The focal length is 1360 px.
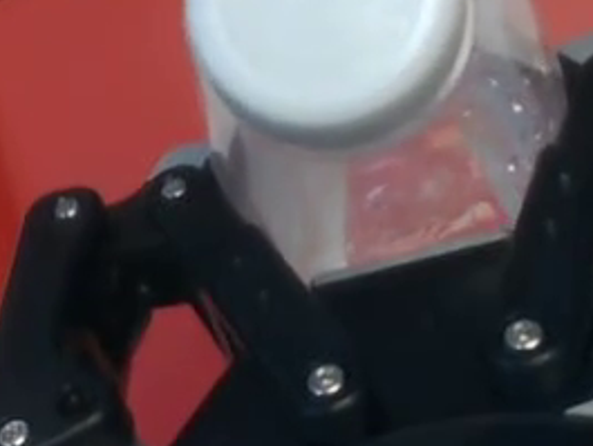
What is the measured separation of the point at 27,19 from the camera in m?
0.517

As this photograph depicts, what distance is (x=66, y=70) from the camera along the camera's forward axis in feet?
1.687

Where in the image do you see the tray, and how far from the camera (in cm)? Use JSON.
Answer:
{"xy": [59, 135], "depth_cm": 51.3}

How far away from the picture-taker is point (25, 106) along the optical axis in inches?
20.30

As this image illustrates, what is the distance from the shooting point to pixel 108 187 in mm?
510

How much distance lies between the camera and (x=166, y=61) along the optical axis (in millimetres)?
509

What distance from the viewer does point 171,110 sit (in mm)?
507

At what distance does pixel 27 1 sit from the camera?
0.517 m

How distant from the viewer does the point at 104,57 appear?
0.512 meters
